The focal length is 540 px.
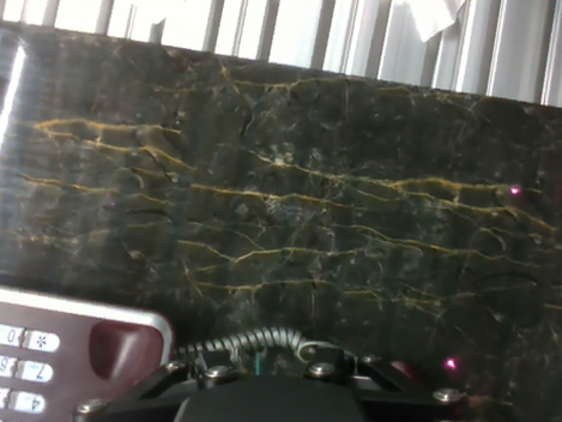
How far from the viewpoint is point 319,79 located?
385mm

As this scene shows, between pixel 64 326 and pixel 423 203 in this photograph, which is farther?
pixel 423 203

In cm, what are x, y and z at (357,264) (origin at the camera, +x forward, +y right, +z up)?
(37.4, 5.3, -3.7)

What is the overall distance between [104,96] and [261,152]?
0.120 meters

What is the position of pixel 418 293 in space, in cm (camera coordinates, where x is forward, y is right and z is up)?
(37.2, 9.4, -5.6)

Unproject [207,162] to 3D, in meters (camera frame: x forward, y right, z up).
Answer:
(0.382, -0.052, 0.034)

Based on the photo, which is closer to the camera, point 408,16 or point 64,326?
point 64,326

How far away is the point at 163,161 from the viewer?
38.3 centimetres

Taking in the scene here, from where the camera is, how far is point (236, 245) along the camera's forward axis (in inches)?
14.84

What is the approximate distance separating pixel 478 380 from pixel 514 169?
0.479ft

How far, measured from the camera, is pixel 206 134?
0.383 m

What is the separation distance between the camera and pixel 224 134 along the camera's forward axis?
0.383 meters

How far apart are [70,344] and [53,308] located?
25 mm

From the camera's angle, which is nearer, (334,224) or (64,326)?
(64,326)

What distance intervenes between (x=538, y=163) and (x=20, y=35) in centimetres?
37.8

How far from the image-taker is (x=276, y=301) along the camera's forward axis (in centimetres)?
37.3

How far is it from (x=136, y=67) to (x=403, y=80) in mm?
191

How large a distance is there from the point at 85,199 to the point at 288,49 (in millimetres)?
179

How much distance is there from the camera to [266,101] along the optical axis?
385 mm

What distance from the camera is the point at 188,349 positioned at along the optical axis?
0.364m

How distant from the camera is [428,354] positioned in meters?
0.368
